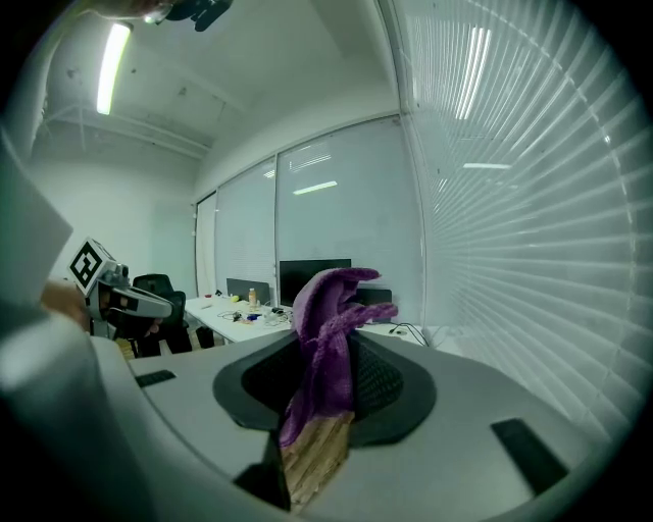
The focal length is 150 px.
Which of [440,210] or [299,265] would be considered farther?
[299,265]

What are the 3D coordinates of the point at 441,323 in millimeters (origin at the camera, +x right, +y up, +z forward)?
(567, -330, 628)

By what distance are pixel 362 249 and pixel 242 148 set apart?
224.1 centimetres

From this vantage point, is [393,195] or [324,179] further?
[324,179]

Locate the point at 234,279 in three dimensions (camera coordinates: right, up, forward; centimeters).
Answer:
(-115.2, -28.1, 174.5)

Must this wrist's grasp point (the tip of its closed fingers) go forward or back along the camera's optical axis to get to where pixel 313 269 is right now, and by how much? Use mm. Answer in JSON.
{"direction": "forward", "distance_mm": 961}

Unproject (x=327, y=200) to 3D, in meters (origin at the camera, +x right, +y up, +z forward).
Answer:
(0.001, 0.467, 1.220)

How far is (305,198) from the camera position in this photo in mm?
1311

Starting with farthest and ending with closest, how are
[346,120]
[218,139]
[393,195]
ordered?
[218,139] → [346,120] → [393,195]

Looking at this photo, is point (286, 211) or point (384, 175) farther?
point (286, 211)

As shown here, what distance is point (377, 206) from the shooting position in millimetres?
1051

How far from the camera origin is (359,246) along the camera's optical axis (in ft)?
3.657

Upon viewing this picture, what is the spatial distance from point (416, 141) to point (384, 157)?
26.7 centimetres

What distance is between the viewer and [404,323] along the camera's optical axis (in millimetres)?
952

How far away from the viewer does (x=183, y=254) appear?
238.6 centimetres

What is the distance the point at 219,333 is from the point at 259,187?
1512 millimetres

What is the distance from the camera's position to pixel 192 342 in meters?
1.713

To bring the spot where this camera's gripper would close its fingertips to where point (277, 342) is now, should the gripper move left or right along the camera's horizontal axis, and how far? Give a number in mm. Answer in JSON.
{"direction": "left", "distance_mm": 23}

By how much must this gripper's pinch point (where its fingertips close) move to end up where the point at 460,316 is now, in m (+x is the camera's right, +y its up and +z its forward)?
(0.477, -0.156, 0.316)

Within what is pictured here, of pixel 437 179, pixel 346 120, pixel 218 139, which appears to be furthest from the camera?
pixel 218 139

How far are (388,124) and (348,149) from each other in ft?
1.287

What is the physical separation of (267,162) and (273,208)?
0.615m

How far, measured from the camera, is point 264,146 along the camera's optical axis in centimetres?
157.7

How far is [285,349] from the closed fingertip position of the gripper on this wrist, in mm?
32

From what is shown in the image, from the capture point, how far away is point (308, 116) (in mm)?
1303

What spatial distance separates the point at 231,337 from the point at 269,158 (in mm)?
1790

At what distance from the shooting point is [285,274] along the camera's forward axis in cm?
120.8
